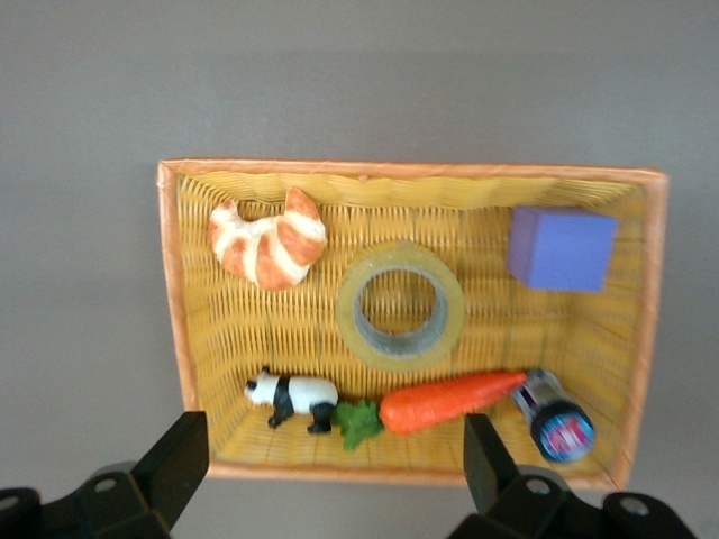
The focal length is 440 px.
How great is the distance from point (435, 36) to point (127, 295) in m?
0.375

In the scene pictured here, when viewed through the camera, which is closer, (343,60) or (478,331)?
(343,60)

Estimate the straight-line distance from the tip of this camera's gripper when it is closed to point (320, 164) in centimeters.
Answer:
22.8

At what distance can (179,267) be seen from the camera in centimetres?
36.0

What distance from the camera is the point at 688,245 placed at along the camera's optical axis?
1.330 ft

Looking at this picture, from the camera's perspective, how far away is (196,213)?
36.7 cm

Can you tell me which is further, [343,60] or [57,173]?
[57,173]

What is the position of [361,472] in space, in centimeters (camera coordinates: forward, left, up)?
(39.3, 0.2, -17.9)

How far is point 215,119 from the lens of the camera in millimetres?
388

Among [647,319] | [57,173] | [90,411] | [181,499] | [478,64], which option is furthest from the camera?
[90,411]

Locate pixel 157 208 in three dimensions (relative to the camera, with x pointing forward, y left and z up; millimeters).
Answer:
(408, 193, 62)

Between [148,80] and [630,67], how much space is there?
42.0cm

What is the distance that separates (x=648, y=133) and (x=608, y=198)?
83 mm

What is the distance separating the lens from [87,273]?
42.4 centimetres

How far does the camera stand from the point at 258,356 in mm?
433

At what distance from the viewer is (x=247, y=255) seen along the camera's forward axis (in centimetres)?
36.6

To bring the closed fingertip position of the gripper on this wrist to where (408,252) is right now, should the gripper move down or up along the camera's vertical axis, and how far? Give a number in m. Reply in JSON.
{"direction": "up", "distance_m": 0.081}

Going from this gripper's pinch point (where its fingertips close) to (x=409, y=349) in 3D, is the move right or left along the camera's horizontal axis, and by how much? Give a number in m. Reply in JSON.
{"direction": "right", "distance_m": 0.052}

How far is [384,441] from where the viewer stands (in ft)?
1.382

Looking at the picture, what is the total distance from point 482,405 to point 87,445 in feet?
1.381

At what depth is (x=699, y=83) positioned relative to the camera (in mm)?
373

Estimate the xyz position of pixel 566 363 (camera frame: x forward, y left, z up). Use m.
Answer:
(0.419, -0.197, -0.086)

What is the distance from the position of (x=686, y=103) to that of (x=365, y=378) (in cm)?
38.3

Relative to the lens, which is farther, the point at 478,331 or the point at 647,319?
the point at 478,331

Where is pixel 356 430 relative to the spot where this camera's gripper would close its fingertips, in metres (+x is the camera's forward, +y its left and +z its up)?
(0.246, -0.004, -0.085)

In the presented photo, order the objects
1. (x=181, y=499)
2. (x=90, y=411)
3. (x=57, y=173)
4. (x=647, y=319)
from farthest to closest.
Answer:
(x=90, y=411) → (x=57, y=173) → (x=647, y=319) → (x=181, y=499)

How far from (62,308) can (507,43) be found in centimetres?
48.8
